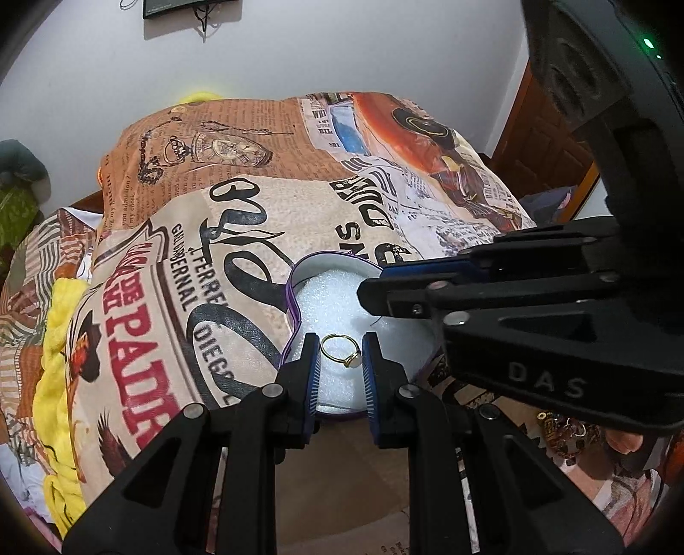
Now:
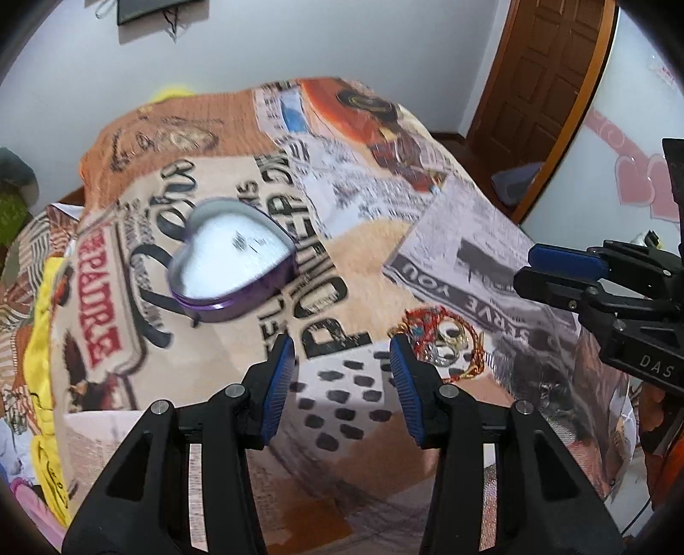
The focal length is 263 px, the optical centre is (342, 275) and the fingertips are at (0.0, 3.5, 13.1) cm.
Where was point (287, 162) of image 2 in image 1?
[379, 197]
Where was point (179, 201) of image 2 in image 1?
[251, 240]
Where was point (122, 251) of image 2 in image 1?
[174, 310]
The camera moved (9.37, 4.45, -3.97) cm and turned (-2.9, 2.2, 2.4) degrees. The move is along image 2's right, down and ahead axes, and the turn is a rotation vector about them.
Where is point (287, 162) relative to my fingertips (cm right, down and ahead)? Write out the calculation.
Same point in image 1: (379, 197)
Lens distortion: too large to triangulate
Estimated depth ≈ 29.9 cm
Right of the camera ≈ -6.9 cm
Down from the camera ≈ -14.0 cm
Offset = (right, down, depth) - fingertips = (-6.9, -14.0, 29.9) - (0.0, 3.5, 13.1) = (-6.9, -17.5, 16.8) cm
Would closing now pinch that exact spot? no
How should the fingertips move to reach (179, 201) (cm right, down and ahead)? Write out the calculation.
Same point in image 1: (251, 240)
Lens distortion: too large to triangulate
Estimated depth ≈ 22.4 cm
Right of the camera ≈ -16.7 cm
Down from the camera ≈ -7.5 cm
Offset = (right, down, depth) - fingertips = (-16.7, -7.5, 22.4) - (0.0, 3.5, 13.1) = (-16.7, -11.0, 9.3) cm
Would closing now pinch that exact spot? no
